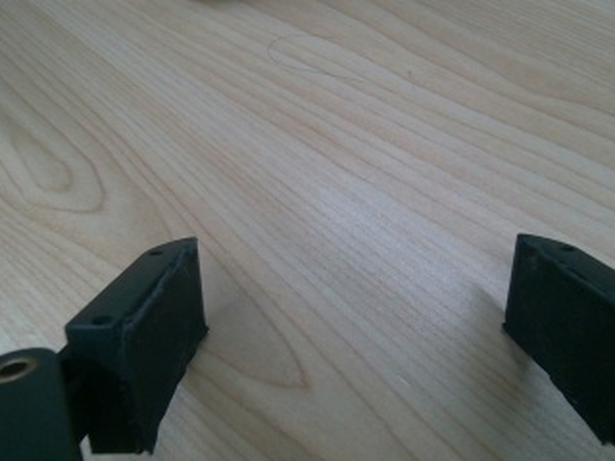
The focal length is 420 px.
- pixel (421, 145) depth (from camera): 12.9 cm
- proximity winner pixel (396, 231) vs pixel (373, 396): Pixel (373, 396)
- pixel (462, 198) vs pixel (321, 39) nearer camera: Pixel (462, 198)
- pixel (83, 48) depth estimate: 15.6 cm
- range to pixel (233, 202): 12.1 cm
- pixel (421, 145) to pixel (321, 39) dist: 6.0 cm
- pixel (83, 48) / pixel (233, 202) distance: 9.2 cm
